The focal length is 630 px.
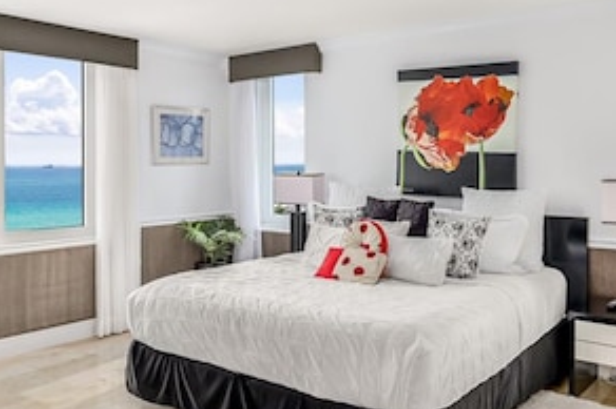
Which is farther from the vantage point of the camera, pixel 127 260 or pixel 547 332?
pixel 127 260

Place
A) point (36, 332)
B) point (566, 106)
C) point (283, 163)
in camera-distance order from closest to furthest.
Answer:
1. point (566, 106)
2. point (36, 332)
3. point (283, 163)

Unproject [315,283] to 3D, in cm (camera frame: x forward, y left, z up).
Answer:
(370, -6, -45)

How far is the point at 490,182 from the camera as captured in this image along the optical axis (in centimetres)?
452

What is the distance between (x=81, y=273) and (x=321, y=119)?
2.36m

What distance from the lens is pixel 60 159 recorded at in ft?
17.0

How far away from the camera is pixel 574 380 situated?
3.77 m

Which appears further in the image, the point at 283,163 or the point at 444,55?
the point at 283,163

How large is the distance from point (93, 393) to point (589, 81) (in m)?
3.78

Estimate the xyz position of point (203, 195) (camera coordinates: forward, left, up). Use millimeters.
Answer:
(6192, 986, 109)

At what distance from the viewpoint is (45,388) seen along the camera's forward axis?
165 inches

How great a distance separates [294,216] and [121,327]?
171 centimetres

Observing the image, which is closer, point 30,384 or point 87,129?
point 30,384

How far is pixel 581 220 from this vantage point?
409 cm

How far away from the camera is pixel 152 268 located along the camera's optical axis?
578 centimetres

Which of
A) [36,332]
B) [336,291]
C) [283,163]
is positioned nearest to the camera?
[336,291]

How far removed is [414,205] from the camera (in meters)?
4.44

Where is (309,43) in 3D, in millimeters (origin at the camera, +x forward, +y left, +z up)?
(5489, -23, 1435)

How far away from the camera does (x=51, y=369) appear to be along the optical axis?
14.9 feet

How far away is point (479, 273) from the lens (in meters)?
3.98

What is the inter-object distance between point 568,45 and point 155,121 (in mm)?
3516

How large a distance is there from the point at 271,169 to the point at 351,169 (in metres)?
1.06

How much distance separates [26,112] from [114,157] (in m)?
0.73
